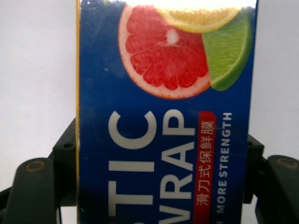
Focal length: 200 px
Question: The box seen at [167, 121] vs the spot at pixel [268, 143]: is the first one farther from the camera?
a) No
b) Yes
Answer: a

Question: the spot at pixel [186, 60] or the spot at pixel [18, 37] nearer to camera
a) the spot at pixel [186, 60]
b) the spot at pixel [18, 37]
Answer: a

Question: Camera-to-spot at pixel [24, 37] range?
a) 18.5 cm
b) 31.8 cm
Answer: a

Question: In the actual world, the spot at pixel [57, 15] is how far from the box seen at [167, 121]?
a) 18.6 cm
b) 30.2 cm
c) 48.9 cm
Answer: a

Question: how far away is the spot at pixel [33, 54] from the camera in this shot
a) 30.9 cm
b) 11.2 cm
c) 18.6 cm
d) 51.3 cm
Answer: c

